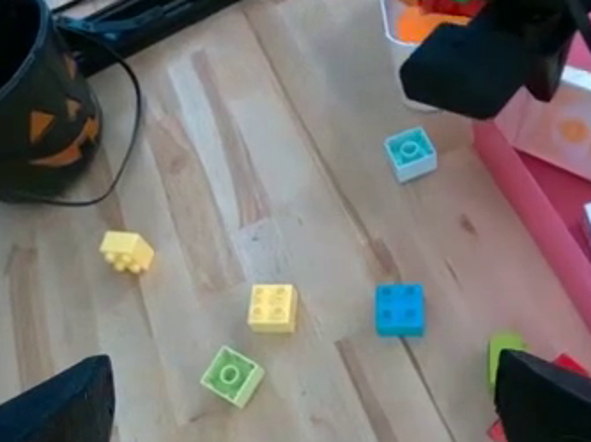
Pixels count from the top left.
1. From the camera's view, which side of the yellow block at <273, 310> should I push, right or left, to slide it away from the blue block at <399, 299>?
Right
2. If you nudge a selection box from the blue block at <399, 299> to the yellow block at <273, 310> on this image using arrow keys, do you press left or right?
Left
